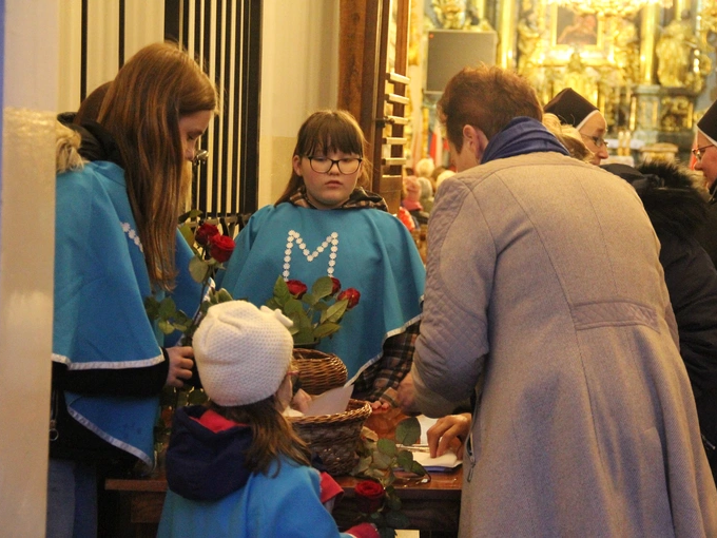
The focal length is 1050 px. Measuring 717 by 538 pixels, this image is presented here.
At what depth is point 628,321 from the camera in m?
2.04

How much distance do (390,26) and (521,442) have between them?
14.7 ft

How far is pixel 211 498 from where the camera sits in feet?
5.83

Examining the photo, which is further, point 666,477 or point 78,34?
point 78,34

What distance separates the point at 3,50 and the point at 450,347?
1.03 metres

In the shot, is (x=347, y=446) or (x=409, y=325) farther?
(x=409, y=325)

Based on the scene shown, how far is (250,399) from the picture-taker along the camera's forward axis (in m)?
1.81

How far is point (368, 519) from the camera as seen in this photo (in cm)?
206

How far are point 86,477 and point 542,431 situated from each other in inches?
37.7

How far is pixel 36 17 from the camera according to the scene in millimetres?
1432

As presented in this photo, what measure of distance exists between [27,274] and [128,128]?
88 cm

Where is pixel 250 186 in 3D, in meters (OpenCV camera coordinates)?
(-0.51, -0.39, 4.95)

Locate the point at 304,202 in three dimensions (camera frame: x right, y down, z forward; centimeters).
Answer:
(-17, -21, 326)

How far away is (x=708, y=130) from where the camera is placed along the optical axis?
149 inches

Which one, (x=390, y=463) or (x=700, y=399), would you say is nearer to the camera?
(x=390, y=463)

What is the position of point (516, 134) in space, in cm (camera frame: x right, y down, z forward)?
(33, -28, 217)

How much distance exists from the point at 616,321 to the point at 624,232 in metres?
0.19

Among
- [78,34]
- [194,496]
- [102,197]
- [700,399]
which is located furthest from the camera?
[78,34]

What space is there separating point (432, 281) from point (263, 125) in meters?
3.21

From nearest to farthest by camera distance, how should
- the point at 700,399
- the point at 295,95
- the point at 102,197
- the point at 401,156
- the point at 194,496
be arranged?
the point at 194,496, the point at 102,197, the point at 700,399, the point at 295,95, the point at 401,156

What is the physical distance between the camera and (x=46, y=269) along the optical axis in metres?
1.54

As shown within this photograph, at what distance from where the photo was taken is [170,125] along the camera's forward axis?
7.49 ft

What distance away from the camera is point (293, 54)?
548 cm
